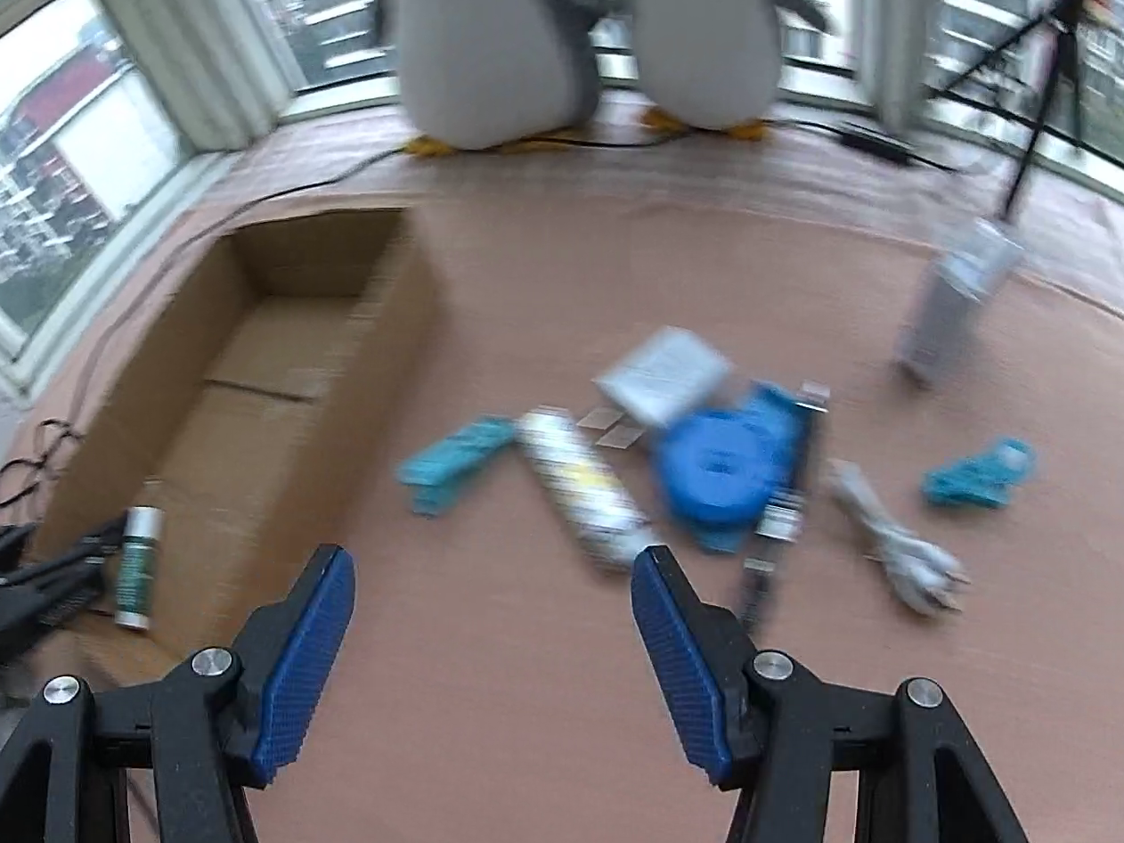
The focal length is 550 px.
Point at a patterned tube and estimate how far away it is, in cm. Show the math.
Location: (582, 489)
Opposite edges: (555, 507), (610, 468)
Size in the image = √((610 - 555)² + (507 - 468)²) = 67 px
Physical size ≈ 2.8 cm
Depth = focal length · physical size / size in the image = 550 · 2.8 / 67 = 23.0 cm
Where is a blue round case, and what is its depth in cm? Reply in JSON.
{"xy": [720, 476], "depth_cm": 19.8}
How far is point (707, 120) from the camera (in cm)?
34.1
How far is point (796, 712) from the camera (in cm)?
5.9
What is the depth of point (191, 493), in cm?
28.7
